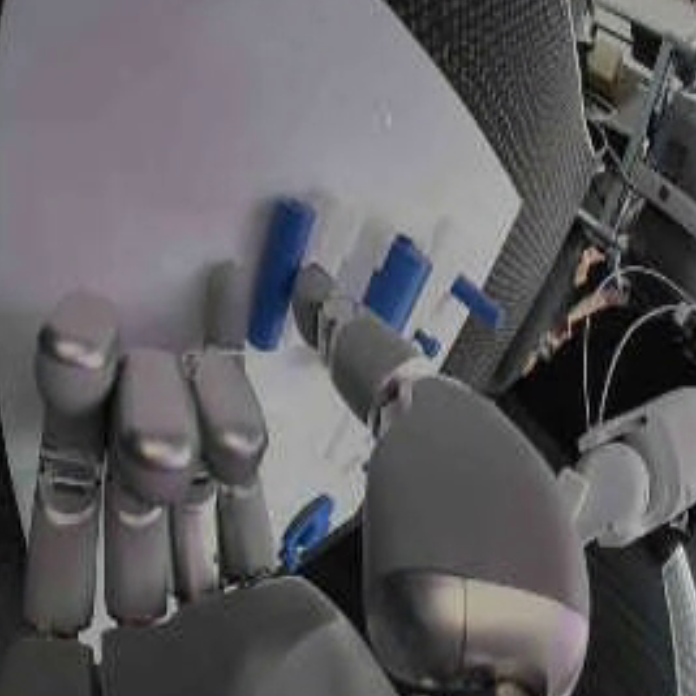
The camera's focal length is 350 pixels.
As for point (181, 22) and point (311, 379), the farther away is point (311, 379).
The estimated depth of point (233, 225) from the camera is 0.114 m.
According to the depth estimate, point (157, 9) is 0.064 m from the camera.
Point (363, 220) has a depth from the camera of 0.163 m.
